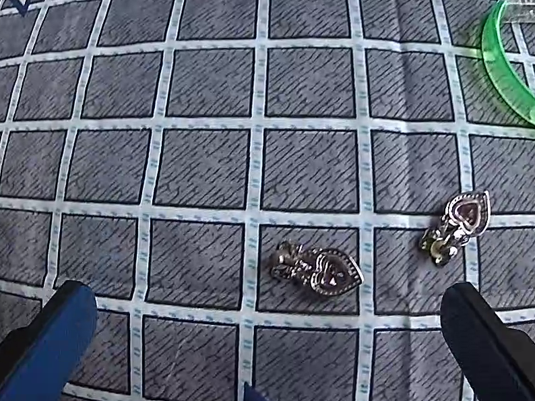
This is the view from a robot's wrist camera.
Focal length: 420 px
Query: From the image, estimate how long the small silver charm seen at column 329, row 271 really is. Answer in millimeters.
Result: 34 mm
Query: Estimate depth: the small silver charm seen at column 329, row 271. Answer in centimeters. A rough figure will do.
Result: 15 cm
